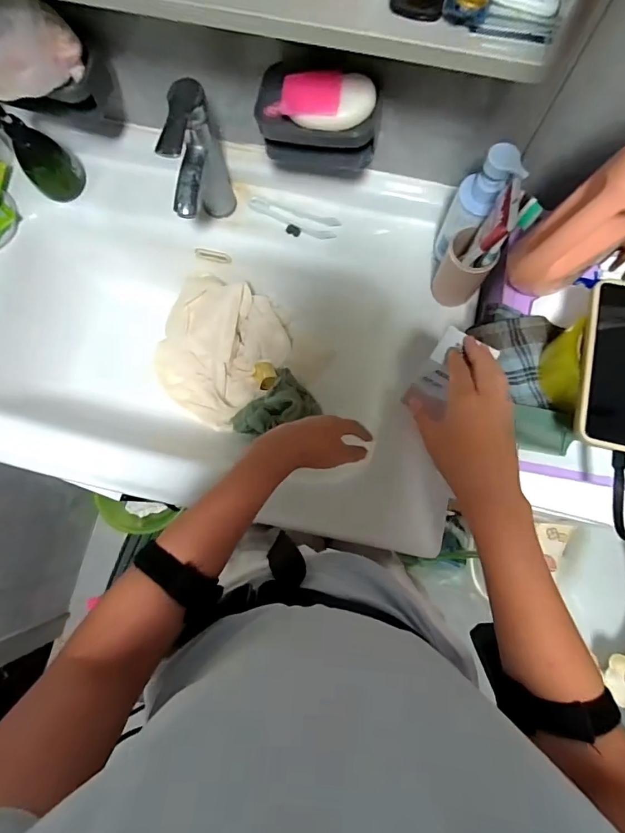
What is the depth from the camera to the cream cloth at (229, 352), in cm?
69.5
